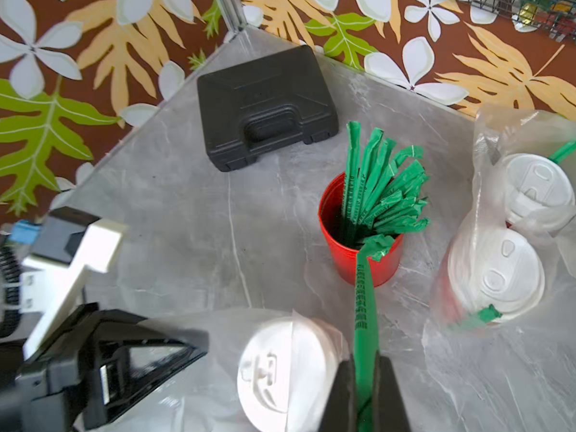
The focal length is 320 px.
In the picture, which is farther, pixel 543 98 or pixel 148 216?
pixel 148 216

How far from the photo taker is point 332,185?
40.2 cm

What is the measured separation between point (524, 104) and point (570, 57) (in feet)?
0.338

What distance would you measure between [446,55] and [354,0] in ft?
0.636

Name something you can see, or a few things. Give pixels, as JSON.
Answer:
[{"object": "green wrapped straw", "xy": [364, 307]}]

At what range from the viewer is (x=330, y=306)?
48.6 centimetres

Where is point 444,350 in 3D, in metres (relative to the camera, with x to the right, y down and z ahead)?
(0.216, 0.172, 0.422)

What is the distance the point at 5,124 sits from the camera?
0.610 meters

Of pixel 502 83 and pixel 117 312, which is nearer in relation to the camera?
pixel 117 312

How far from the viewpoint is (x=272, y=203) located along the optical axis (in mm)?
579

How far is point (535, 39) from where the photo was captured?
398mm

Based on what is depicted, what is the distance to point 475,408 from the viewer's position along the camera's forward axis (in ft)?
1.276

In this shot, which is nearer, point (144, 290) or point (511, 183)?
point (511, 183)

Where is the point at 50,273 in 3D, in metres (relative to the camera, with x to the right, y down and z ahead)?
(-0.159, 0.036, 0.264)

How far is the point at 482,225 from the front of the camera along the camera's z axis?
25.0cm

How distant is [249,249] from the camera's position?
55.5 cm

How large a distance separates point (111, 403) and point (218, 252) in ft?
0.985

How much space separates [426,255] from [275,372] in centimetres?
29.6
